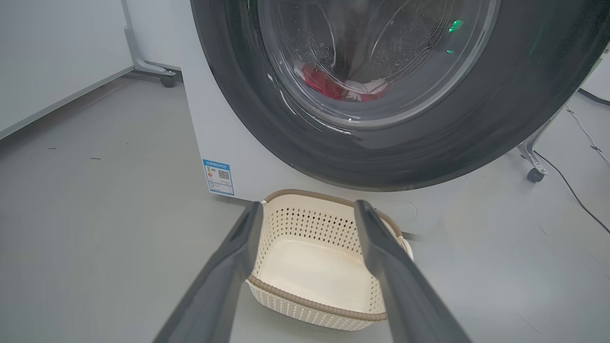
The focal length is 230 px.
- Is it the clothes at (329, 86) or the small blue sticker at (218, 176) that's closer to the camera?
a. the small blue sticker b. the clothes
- b
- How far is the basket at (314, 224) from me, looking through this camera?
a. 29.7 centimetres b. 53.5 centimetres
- b
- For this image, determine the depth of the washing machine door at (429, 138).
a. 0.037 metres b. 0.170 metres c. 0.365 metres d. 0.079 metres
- c
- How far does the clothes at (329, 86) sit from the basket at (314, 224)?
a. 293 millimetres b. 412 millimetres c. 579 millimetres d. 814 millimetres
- a
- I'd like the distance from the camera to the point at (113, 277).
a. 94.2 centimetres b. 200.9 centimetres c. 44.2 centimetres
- c
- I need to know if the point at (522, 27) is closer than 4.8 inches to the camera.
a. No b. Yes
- a
